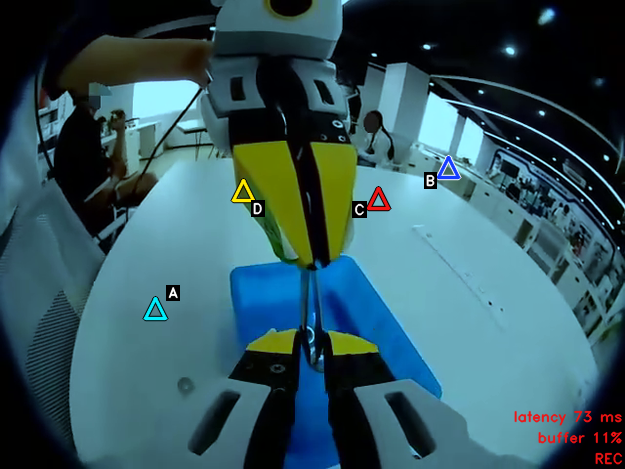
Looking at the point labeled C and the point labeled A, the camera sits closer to the point labeled A.
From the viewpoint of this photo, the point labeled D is 2.9in away.
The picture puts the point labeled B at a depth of 97.0in.
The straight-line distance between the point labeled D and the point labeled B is 129.9in.
